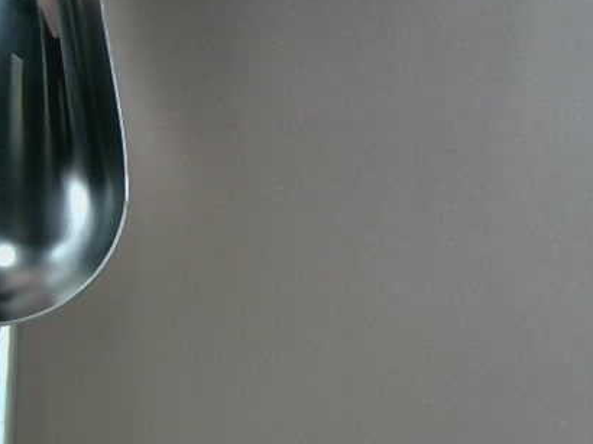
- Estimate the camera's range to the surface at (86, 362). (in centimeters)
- 29.2 centimeters
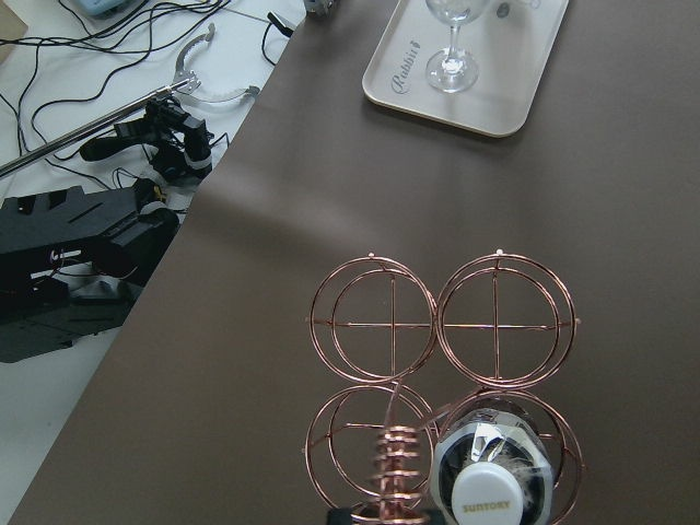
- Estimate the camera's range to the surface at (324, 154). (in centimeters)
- 66.9 centimeters
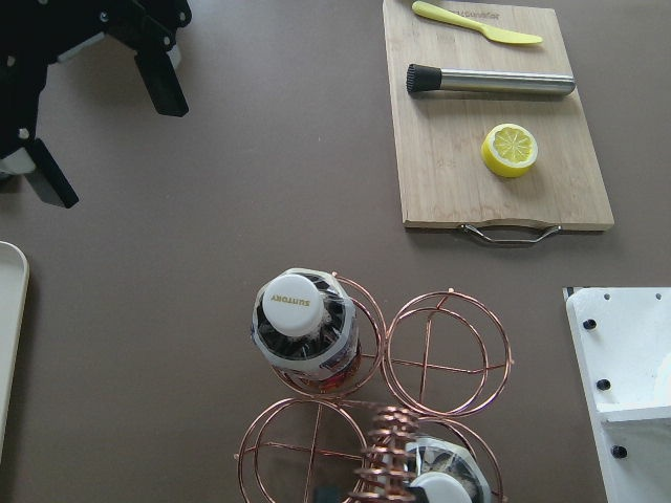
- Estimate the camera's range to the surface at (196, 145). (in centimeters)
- 54.1 centimeters
